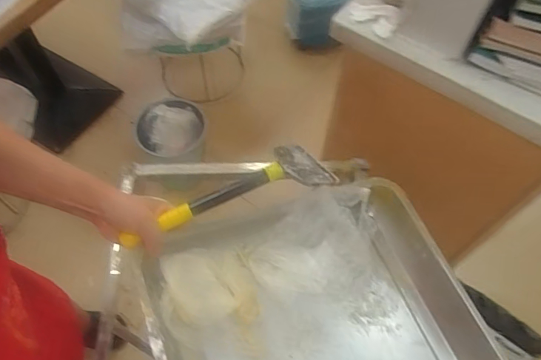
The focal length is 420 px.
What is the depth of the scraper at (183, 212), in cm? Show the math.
Edges: (119, 240), (333, 173)
Physical size ≈ 28.6 cm
Size in the image = √((333 - 119)² + (240 - 173)²) = 224 px
Distance = focal length · physical size / size in the image = 420 · 28.6 / 224 = 53.6 cm
